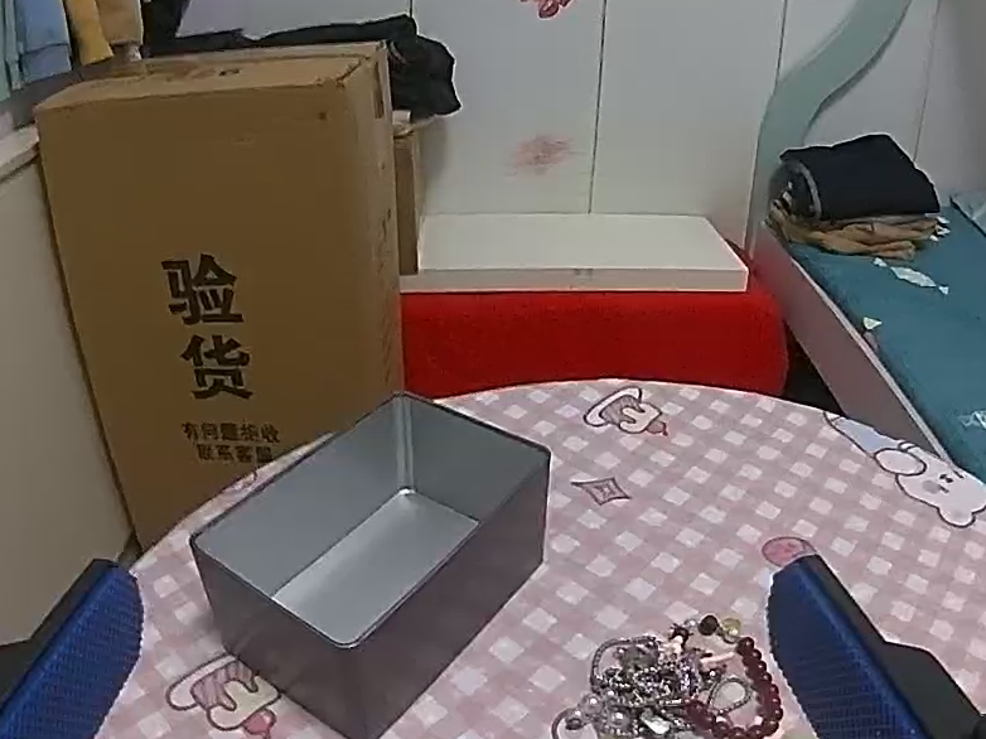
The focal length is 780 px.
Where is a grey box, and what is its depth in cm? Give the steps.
Pixel: (362, 570)
Edges: (294, 464), (477, 633)
Apparent span = sqrt((477 - 294)**2 + (633 - 464)**2) = 249 px
Actual span ~ 11.5 cm
Depth = focal length * actual span / apparent span = 780 * 11.5 / 249 = 36.0 cm
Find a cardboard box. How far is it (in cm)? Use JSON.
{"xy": [221, 194], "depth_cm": 93.6}
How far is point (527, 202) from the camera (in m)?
1.718
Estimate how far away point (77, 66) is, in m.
1.011
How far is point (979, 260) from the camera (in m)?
1.419
